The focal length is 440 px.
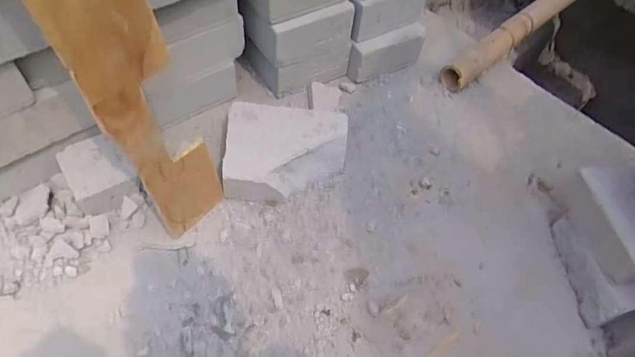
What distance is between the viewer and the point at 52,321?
735 millimetres

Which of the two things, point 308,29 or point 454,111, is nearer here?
point 308,29

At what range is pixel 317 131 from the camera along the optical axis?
3.020 ft

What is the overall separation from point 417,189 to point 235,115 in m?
0.422

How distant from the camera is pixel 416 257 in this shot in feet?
2.782

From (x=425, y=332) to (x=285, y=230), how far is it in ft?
1.038

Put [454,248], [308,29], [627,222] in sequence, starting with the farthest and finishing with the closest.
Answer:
[308,29] → [454,248] → [627,222]

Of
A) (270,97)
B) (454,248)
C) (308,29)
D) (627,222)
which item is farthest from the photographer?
(270,97)

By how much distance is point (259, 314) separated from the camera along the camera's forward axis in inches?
30.04

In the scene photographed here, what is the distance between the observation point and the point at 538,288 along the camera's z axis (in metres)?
0.835

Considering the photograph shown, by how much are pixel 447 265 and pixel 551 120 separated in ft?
1.661

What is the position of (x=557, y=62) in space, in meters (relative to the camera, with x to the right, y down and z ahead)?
(1.082, -0.522, 1.981)

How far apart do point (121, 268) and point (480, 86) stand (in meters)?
0.954

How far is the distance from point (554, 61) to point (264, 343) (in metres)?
1.884

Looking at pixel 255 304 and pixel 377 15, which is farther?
pixel 377 15

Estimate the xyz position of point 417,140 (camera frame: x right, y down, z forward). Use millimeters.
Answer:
(235, -89, 1033)

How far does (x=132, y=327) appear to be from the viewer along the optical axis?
73.6 centimetres

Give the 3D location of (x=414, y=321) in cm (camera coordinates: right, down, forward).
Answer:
(17.2, 25.4, 78.1)

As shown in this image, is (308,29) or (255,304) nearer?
(255,304)

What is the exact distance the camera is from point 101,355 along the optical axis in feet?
2.324

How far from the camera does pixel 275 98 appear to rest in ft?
3.533

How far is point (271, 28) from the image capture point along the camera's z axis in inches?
35.90

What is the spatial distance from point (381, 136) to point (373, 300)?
0.400 meters
